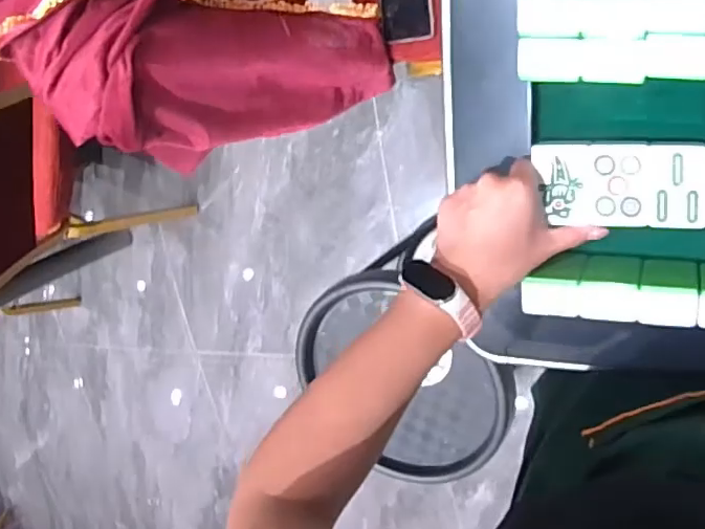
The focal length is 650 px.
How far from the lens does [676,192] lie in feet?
1.328

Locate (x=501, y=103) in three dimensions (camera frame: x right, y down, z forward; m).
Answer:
(0.108, -0.122, 0.466)

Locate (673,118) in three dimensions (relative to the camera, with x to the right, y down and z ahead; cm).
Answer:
(22.4, -10.8, 41.2)

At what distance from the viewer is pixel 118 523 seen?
2.614 m

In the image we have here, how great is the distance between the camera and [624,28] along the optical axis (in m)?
0.364

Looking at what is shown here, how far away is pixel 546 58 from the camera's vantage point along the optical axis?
395 mm

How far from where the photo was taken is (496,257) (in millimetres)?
429

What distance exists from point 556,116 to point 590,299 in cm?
14.2

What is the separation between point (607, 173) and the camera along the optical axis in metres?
0.427

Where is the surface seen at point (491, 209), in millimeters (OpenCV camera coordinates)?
(93, -37, 428)

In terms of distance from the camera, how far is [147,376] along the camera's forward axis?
205.5 centimetres

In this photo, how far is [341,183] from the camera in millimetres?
1472

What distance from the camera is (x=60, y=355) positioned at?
2.294m
